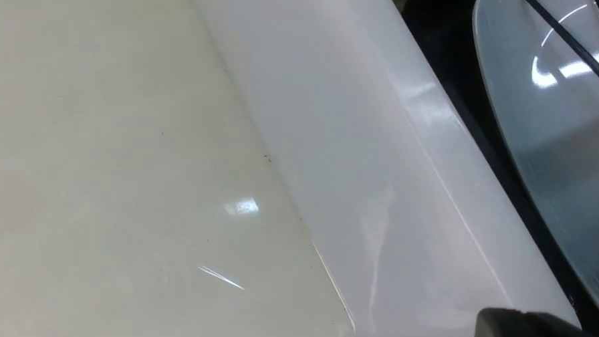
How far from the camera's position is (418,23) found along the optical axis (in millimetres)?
383

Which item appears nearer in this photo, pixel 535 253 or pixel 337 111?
pixel 535 253

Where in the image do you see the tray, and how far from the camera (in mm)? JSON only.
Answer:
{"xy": [432, 11], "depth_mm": 388}

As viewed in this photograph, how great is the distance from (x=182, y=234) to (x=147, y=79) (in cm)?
9.4

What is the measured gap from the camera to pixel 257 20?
287 mm

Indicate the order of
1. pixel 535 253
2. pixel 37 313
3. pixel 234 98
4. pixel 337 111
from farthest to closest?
pixel 234 98, pixel 37 313, pixel 337 111, pixel 535 253

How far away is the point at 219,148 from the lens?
34.2cm

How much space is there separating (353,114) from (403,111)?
30mm

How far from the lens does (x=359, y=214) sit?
262 millimetres

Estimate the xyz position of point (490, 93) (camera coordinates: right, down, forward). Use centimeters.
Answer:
(11.4, -4.4, 36.4)

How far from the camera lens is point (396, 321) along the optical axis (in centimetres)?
26.9

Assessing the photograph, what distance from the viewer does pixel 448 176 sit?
0.200 m

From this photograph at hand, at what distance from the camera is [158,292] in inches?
12.27

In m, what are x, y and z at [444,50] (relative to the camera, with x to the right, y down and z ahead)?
(0.090, -0.073, 0.379)

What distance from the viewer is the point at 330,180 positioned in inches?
10.89

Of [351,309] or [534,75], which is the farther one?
[534,75]

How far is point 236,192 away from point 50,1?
15.9 cm

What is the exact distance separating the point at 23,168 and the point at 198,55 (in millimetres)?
116
